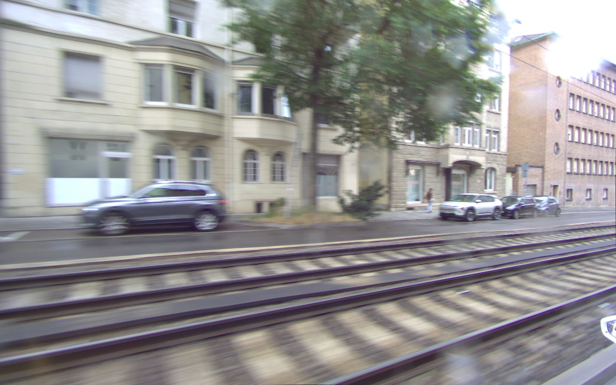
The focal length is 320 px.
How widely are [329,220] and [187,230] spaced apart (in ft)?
18.5

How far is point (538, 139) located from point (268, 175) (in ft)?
98.6

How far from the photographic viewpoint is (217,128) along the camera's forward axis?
15.3 meters

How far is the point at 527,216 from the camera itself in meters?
20.7

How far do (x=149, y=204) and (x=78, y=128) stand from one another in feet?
19.1

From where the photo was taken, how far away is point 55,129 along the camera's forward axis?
12.2m

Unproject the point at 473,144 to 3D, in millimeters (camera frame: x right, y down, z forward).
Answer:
(12815, -3783, 24801)

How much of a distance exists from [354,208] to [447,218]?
22.0 feet

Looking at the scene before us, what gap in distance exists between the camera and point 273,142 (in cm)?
1670

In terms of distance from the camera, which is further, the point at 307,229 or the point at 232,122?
the point at 232,122

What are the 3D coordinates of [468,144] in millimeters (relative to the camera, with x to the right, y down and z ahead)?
(12162, -3696, 24265)

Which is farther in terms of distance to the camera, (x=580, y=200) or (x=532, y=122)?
(x=580, y=200)

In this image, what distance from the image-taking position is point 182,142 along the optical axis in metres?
14.5

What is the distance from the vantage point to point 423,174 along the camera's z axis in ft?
75.7

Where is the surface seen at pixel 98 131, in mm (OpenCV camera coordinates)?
(-8674, -2488, 12953)

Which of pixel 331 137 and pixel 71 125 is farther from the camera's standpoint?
pixel 331 137

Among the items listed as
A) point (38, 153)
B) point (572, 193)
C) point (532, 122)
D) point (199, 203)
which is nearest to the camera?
point (199, 203)

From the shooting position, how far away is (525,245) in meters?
9.35

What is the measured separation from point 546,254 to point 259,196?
484 inches

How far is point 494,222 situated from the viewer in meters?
16.6

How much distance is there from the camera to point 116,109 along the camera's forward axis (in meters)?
13.2

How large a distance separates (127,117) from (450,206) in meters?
17.0

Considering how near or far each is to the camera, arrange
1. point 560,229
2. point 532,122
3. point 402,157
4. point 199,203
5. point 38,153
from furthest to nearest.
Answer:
point 532,122
point 402,157
point 560,229
point 38,153
point 199,203
